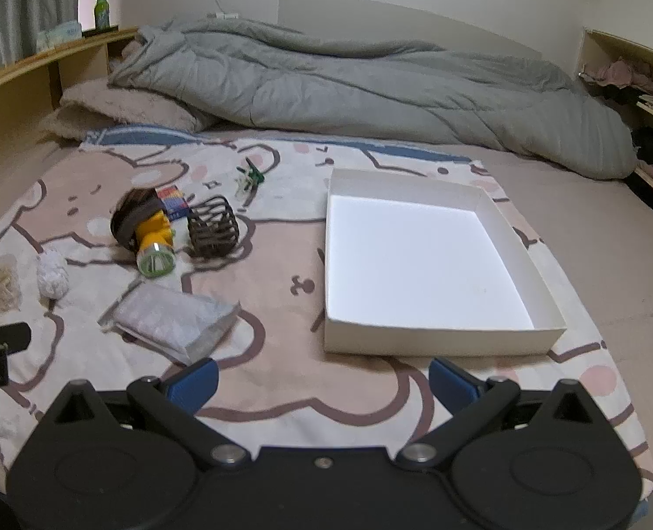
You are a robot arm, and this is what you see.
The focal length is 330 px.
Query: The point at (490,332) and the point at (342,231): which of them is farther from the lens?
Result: point at (342,231)
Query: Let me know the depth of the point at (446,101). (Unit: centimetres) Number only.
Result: 77.9
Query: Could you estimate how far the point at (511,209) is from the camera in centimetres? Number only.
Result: 52.4
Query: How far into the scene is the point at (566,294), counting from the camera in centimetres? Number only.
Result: 36.8
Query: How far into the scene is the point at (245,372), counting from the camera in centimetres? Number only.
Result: 27.9
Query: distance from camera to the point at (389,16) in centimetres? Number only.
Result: 99.2
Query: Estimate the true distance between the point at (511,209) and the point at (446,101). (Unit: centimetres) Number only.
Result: 43.5
